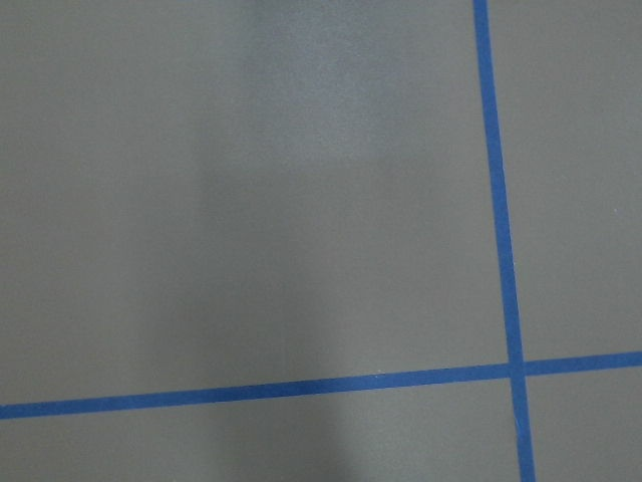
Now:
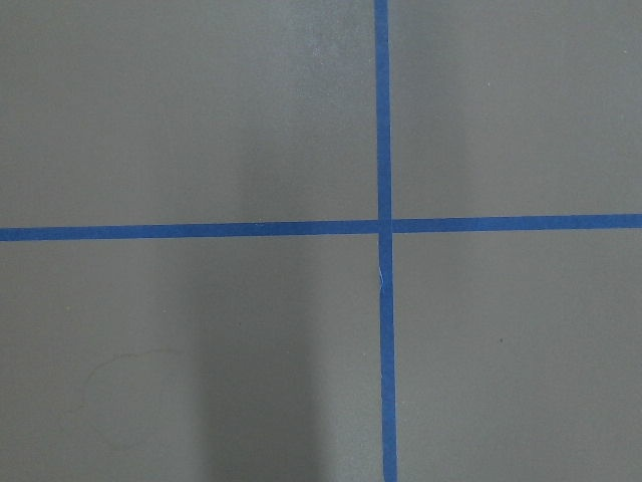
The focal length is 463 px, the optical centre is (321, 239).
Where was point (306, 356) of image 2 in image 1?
out of view
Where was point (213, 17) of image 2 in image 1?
[309, 152]
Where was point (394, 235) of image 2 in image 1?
[527, 379]
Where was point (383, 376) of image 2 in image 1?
out of view
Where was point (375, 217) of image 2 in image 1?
[505, 360]
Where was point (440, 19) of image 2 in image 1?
[556, 142]
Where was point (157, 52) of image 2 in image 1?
[252, 193]
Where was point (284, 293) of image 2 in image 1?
[413, 451]
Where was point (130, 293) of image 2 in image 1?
[243, 462]
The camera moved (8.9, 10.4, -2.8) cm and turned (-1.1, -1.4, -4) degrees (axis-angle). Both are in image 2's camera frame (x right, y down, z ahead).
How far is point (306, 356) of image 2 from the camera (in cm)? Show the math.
Same point in image 1: out of view, so can't triangulate
Depth by eye ≈ 34.7 cm
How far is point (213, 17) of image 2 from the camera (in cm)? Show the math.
Same point in image 1: (309, 152)
Lens distortion: small
With the camera's turn undone = (309, 152) rotated by (1.1, 1.4, 4) degrees = (327, 143)
Shift in y = 143 - 17 = 126 px
Pixels from centre = 143 - 239 = -96 px
Depth = (focal length * move down - pixels from centre * move ahead) / shift = (463 * 10.4 - (-96) * (-2.8)) / 126 = (4815.2 - 268.8) / 126 = 4546.4 / 126 = 36.1 cm
